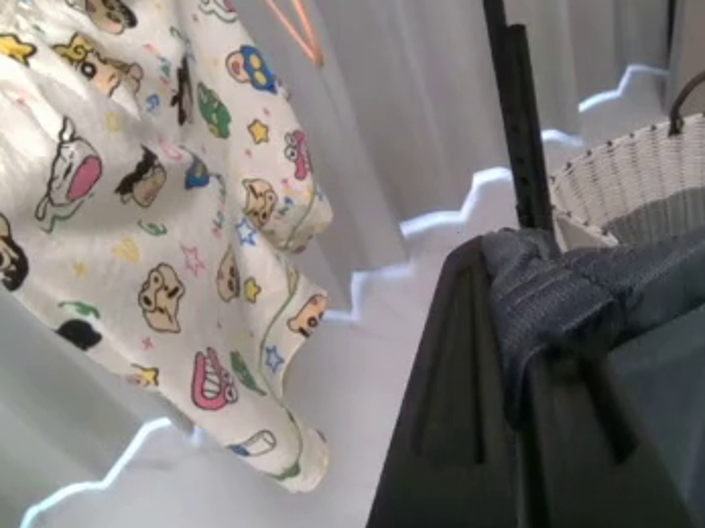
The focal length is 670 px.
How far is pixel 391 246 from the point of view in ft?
4.84

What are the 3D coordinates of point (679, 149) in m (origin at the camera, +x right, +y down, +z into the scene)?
(0.515, -0.182, 0.994)

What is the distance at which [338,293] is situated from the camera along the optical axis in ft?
4.75

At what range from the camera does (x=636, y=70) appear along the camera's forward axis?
1746 millimetres

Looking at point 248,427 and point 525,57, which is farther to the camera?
point 525,57

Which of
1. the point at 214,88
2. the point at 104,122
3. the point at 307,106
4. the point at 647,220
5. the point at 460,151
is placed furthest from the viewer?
the point at 460,151

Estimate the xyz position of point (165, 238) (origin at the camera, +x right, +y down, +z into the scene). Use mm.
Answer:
(-135, -18, 510)

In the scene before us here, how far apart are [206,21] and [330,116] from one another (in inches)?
25.11

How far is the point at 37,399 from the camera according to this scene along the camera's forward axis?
122.3cm

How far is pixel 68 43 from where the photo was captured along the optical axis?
0.43 metres

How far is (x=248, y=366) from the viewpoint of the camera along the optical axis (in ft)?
1.90

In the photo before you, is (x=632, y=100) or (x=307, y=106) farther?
(x=632, y=100)

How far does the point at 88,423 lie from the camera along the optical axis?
1291 mm

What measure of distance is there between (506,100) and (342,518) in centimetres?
75.9

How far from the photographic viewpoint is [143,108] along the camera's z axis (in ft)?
1.61

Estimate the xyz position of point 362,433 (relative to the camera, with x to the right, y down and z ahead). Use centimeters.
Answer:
(2.2, 31.8, 124.7)

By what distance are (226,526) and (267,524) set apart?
0.253 ft

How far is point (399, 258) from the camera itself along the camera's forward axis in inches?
58.86

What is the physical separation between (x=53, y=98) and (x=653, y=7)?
1692mm

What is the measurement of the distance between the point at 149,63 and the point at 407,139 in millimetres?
960

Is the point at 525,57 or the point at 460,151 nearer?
the point at 525,57

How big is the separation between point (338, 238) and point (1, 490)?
2.513 feet

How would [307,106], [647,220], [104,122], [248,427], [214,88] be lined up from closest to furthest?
[104,122], [248,427], [214,88], [647,220], [307,106]
